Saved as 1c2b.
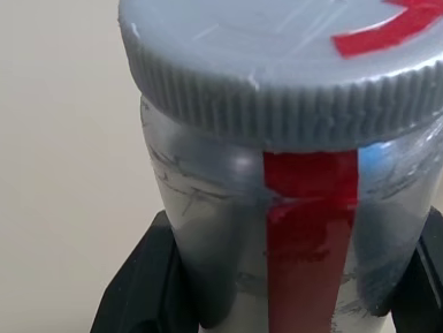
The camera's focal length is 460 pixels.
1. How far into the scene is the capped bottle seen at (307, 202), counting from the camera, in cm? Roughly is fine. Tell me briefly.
About 6 centimetres.
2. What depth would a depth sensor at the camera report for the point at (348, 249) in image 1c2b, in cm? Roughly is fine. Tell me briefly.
That's 7 centimetres.
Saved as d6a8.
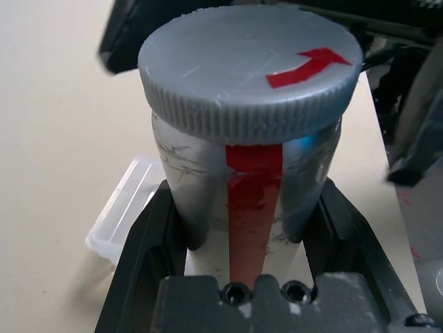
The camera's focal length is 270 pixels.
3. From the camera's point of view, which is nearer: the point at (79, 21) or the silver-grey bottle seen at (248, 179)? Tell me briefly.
The silver-grey bottle seen at (248, 179).
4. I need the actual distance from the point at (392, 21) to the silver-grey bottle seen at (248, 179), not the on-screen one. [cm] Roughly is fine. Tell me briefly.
About 9 centimetres.
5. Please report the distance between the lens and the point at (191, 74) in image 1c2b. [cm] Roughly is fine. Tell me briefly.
About 5 centimetres.
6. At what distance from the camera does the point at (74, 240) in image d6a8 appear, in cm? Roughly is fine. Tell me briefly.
23 centimetres.
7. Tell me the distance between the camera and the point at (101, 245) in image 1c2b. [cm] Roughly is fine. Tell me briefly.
20 centimetres, roughly.
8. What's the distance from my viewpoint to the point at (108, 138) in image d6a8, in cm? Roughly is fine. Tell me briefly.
Around 32 centimetres.
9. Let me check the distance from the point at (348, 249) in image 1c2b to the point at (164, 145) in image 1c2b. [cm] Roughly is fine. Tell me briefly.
I get 3 centimetres.
